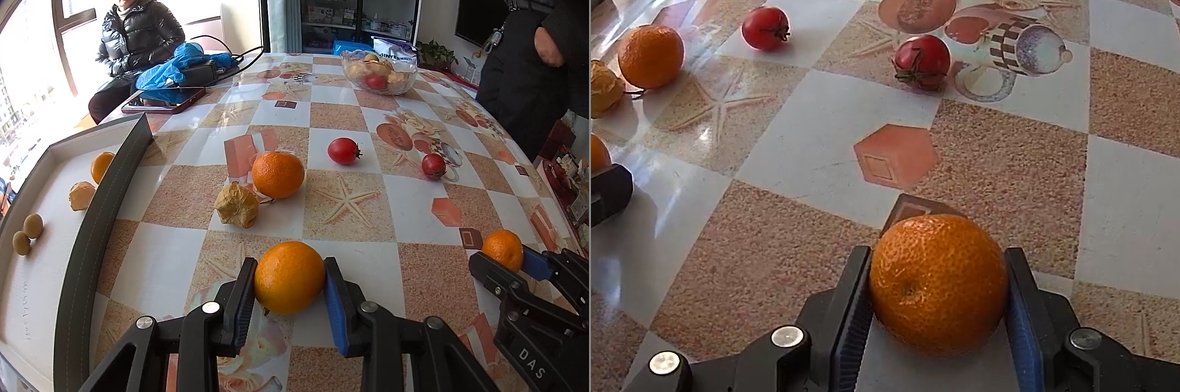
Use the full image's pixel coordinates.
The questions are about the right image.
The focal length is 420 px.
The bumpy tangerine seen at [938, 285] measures 3 centimetres across.
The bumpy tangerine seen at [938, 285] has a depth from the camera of 9 centimetres.
